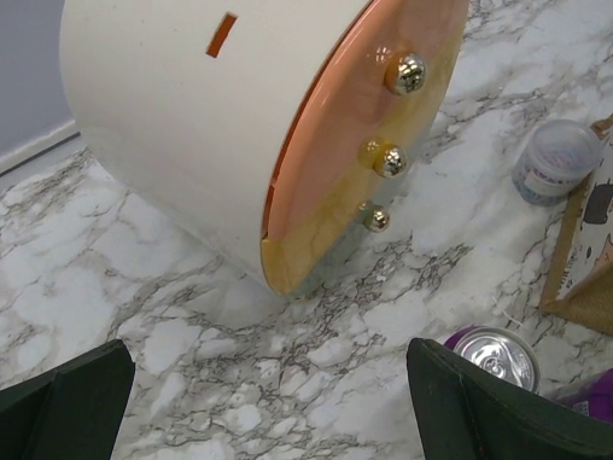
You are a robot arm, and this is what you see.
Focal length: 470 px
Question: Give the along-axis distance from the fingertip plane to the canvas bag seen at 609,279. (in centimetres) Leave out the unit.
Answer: 14.5

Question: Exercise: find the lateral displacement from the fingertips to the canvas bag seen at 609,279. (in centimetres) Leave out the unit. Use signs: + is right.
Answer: +24.4

